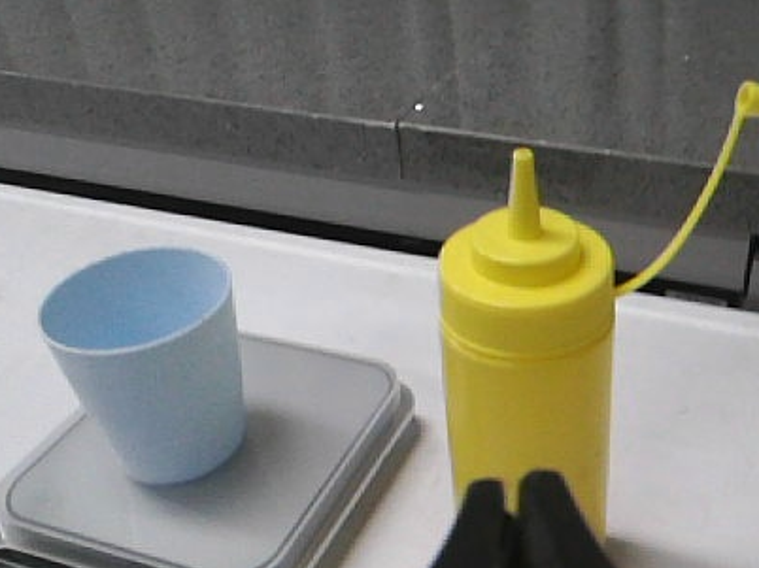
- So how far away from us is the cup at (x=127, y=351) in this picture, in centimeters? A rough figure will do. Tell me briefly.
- The depth of the cup at (x=127, y=351) is 35 cm.
